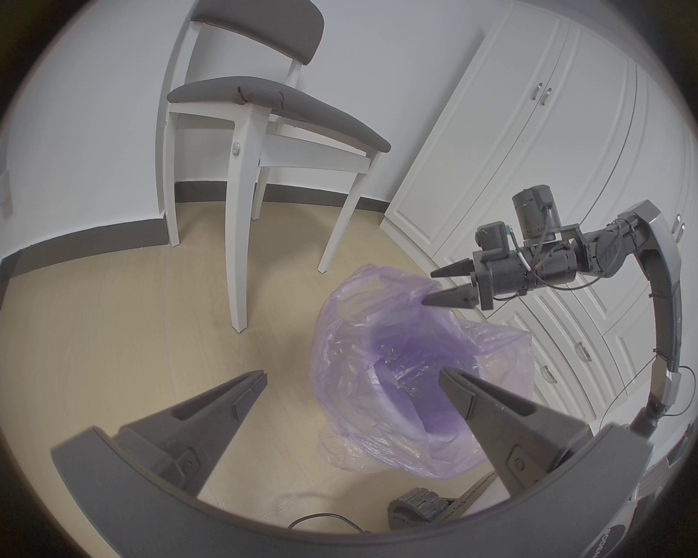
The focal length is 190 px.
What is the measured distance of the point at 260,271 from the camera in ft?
1.76

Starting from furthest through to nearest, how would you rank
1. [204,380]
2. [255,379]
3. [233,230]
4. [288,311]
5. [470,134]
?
[470,134]
[288,311]
[204,380]
[233,230]
[255,379]

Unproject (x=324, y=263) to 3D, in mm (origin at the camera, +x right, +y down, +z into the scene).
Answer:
(-77, -55, 621)

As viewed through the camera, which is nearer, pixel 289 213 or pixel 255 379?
pixel 255 379

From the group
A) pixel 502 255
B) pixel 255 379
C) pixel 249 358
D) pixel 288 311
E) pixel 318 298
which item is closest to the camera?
pixel 255 379

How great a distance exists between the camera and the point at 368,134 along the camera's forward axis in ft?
0.88

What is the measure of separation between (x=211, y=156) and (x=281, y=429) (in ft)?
2.96

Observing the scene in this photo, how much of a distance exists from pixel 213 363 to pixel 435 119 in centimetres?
162.3

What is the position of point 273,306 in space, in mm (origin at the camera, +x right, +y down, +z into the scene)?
(-197, 69, 473)

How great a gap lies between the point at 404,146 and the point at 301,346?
1251mm

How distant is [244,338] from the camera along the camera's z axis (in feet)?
1.25

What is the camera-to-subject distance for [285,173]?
79.3 cm

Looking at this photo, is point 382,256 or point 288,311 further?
point 382,256

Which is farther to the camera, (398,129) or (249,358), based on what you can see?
(398,129)

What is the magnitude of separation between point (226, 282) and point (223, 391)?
1.594 feet

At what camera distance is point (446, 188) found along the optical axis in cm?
78.5

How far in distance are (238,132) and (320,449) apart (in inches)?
19.72

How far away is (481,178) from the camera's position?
653mm

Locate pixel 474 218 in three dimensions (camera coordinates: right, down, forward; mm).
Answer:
(562, -275, 717)

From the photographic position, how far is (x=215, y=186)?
2.097 ft

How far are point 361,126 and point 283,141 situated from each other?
0.14 metres

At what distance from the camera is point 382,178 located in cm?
113.5

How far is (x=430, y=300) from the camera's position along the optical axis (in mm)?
236
